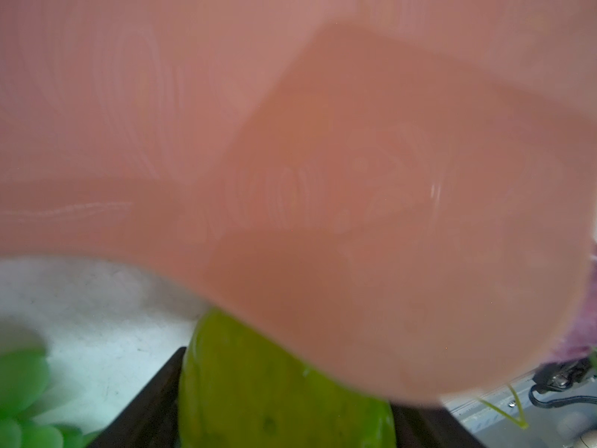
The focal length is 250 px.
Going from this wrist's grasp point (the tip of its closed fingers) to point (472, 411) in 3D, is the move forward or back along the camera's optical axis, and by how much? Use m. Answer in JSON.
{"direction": "forward", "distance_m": 0.182}

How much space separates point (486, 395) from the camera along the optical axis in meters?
0.257

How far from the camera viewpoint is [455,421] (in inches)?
2.53

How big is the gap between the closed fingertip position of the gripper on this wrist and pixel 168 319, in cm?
4.9

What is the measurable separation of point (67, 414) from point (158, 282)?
0.083 m

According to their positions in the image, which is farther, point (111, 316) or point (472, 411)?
point (472, 411)

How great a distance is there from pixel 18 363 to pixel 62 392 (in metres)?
0.033

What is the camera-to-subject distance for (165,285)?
9.2 cm

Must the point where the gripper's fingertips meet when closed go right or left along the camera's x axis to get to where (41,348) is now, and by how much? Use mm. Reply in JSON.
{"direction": "left", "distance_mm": 89}

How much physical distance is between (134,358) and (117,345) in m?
0.010

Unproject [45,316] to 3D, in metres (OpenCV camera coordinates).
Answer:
(-0.090, 0.030, 0.083)

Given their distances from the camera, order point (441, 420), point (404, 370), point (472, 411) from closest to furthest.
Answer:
point (404, 370), point (441, 420), point (472, 411)

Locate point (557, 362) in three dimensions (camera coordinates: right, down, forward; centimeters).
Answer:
(23.1, 11.6, 24.3)

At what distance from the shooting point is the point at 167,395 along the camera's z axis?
0.068m

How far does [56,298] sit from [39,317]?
0.010 meters

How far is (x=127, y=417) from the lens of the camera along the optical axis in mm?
60

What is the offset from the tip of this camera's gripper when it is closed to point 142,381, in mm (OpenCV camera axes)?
(-66, 19, 18)

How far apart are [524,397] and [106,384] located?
39.2 cm

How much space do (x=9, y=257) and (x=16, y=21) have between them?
61 millimetres

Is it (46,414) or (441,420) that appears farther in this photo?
(46,414)

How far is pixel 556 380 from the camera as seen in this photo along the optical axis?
0.875 feet

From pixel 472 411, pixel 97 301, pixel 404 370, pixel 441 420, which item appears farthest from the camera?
pixel 472 411

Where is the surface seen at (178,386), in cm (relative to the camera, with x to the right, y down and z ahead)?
(-3.5, 4.4, 7.1)

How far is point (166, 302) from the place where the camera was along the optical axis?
96 mm

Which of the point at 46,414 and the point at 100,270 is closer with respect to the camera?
the point at 100,270

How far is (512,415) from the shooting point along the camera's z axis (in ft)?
1.047

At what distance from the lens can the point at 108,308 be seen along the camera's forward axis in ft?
0.292
